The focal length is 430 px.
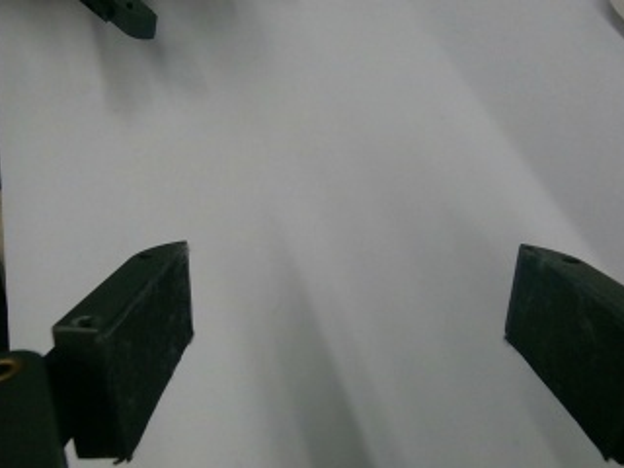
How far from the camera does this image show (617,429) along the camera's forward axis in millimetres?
63

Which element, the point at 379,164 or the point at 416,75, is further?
the point at 416,75

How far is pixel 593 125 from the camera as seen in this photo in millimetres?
199

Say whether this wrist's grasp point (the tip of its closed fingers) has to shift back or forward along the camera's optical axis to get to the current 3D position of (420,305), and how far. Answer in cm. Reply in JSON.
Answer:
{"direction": "forward", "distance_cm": 5.7}

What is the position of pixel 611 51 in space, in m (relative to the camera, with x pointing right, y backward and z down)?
(0.154, -0.218, -0.094)

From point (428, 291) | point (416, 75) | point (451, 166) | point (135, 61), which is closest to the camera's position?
point (428, 291)

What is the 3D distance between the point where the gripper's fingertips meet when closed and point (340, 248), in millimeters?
71

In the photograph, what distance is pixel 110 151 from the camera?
0.221m

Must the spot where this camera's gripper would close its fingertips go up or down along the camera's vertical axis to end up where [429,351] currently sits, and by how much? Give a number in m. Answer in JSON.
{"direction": "down", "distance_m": 0.038}

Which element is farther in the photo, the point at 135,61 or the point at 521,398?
the point at 135,61

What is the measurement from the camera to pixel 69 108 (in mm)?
238

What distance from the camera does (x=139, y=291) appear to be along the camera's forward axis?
69 mm

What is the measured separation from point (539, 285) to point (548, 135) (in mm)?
150

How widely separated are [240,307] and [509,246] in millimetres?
115

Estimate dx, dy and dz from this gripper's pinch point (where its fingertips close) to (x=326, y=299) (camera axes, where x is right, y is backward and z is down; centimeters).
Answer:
(-0.2, -6.2, 2.0)

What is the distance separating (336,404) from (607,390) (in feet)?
0.346

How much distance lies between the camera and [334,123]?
21.5 centimetres

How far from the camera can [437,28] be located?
23.8cm

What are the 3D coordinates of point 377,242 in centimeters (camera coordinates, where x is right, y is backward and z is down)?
(2.8, -18.3, 0.4)

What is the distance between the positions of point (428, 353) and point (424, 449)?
0.033 meters

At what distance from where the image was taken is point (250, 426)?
155 mm

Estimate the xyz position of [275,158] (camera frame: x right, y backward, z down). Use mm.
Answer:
(-18, -209, -37)

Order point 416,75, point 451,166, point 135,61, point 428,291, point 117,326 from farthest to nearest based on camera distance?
point 135,61, point 416,75, point 451,166, point 428,291, point 117,326

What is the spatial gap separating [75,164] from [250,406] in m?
0.155

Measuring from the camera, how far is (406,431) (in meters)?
0.150

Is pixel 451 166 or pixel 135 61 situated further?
pixel 135 61

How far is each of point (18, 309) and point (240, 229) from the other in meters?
0.104
